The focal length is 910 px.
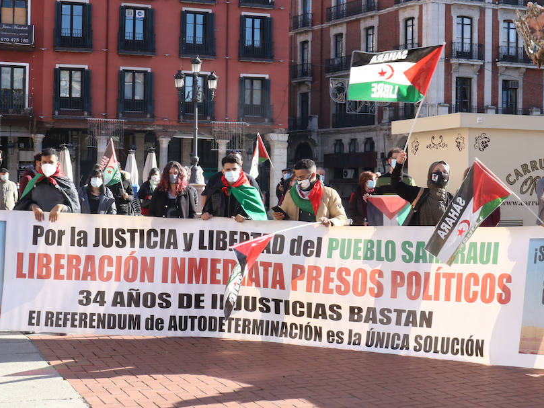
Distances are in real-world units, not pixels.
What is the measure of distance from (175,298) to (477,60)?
39.6 meters

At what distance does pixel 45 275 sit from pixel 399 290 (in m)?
3.10

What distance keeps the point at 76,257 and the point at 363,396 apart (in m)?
3.19

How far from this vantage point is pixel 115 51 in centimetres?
3938

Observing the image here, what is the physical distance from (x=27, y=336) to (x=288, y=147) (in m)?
44.3

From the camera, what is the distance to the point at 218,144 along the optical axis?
1600 inches

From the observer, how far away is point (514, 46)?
46184 millimetres

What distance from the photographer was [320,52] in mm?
50758

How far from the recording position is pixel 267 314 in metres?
7.81

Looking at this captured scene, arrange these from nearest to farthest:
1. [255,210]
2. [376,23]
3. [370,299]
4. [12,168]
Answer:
[370,299] → [255,210] → [12,168] → [376,23]

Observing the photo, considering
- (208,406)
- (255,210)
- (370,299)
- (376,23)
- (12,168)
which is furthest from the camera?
(376,23)

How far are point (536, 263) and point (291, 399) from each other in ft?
6.79

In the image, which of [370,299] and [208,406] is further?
[370,299]

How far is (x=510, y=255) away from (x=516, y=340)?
2.09 ft

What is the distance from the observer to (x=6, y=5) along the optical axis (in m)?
38.5

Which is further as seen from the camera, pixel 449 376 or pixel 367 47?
pixel 367 47

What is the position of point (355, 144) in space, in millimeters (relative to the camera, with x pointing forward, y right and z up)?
(48086, 4409, 3163)

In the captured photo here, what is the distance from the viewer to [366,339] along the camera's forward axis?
7408 mm

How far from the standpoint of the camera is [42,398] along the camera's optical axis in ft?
19.4

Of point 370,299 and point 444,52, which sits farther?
point 444,52

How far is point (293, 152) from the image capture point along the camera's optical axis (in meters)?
52.3

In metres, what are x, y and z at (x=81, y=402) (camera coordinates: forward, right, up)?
(5.81, -1.21, -1.26)

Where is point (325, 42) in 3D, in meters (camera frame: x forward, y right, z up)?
(50.50, 2.99, 8.99)
